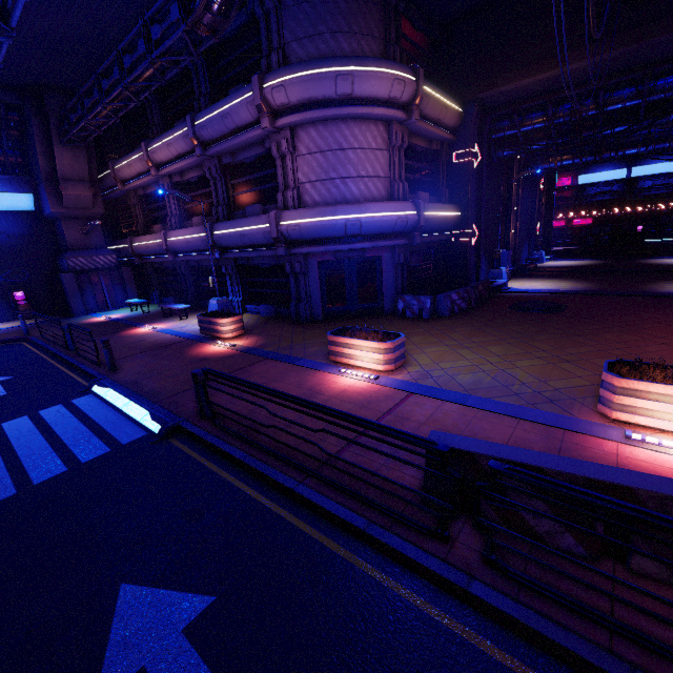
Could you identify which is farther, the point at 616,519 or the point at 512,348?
the point at 512,348

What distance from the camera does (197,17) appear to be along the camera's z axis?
394 inches

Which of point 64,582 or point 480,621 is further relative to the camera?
point 64,582

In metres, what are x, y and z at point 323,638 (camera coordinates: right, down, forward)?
(-0.12, 2.86, 3.19)

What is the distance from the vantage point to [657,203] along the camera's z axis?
157ft

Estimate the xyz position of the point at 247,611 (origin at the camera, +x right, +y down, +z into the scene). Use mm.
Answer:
(-919, 2844, 3480)

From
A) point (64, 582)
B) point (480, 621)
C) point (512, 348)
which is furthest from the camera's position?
point (512, 348)

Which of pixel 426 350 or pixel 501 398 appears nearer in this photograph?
pixel 501 398

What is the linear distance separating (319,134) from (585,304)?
1280cm

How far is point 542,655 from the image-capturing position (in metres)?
2.93

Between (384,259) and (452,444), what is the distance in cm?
1152

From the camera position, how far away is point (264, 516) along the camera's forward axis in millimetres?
4680

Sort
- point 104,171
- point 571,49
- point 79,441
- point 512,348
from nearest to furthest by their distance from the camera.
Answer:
1. point 79,441
2. point 512,348
3. point 571,49
4. point 104,171

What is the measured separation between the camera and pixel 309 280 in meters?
14.6

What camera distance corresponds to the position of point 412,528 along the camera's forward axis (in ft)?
13.3

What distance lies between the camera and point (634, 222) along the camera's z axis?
4991 centimetres

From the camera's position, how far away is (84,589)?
3.86 meters

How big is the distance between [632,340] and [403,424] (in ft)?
26.4

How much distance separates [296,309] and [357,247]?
4002 millimetres

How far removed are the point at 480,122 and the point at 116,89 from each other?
17.0 m

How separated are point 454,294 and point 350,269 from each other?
4.59 meters

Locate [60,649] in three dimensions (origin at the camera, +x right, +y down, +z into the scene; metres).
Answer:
(-2.69, 3.05, 3.28)

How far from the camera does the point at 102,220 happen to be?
83.9 ft
